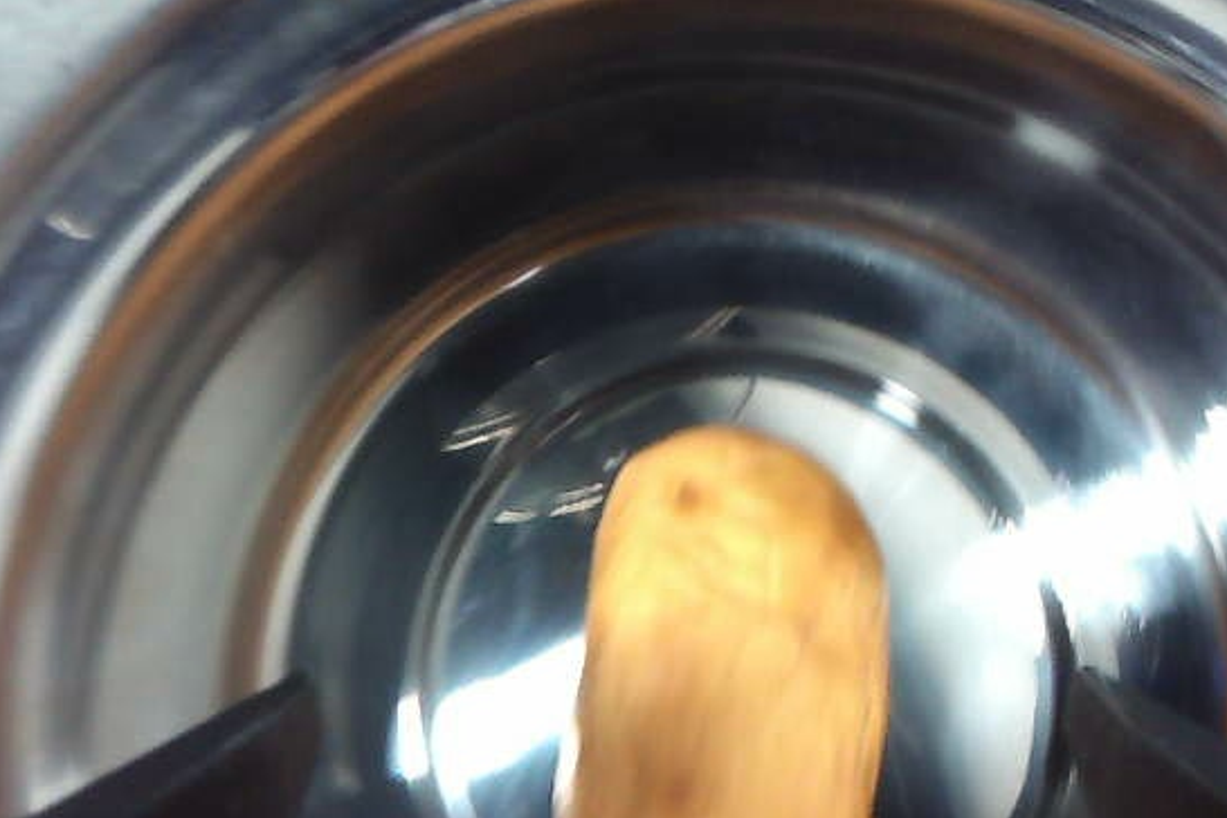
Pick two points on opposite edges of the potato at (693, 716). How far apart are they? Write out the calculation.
Actual size ≈ 4.8 cm
Edge pixels: (576, 699), (885, 744)
Apparent size = sqrt((885 - 576)^2 + (744 - 699)^2) = 312 px
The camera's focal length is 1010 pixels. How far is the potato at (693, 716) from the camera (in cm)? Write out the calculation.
Depth = focal length * actual size / apparent size = 1010 * 4.8 / 312 = 15.5 cm
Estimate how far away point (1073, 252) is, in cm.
16.4
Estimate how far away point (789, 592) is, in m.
0.153
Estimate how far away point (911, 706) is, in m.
0.200
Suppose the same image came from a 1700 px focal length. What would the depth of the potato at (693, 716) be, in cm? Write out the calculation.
Depth = focal length * actual size / apparent size = 1700 * 4.8 / 312 = 26.2 cm
